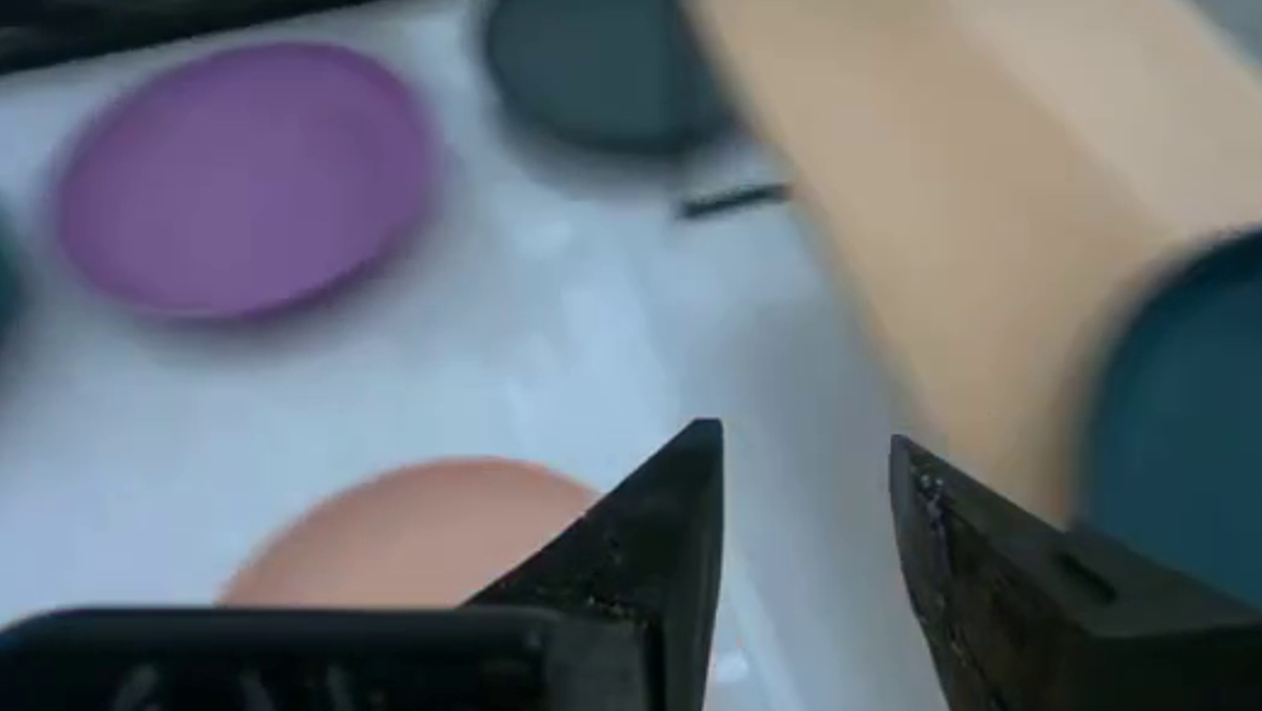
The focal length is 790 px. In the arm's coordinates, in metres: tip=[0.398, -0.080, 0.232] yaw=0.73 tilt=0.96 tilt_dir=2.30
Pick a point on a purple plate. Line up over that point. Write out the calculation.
Purple plate: pixel (243, 185)
Going straight down, the gripper lands at: (740, 705)
Offset right in the image ≈ -0.273 m
Offset up in the image ≈ 0.255 m
Image right, in the arm's axes = (cos(yaw), sin(yaw)) = (cos(0.73), sin(0.73)) = (0.745, 0.667)
Image up, in the arm's axes = (-sin(yaw), cos(yaw)) = (-0.667, 0.745)
Move = offset right · image right + offset up · image up = -0.273 · (0.745, 0.667) + 0.255 · (-0.667, 0.745) = (-0.373, 0.008) m
Target = tip + move = (0.398, -0.080) + (-0.373, 0.008) = (0.025, -0.072) m
Length of the move = √((-0.373)² + 0.008²) = 0.373 m
Already lined up (within 0.02 m)? 0.373 ≥ 0.02, so no
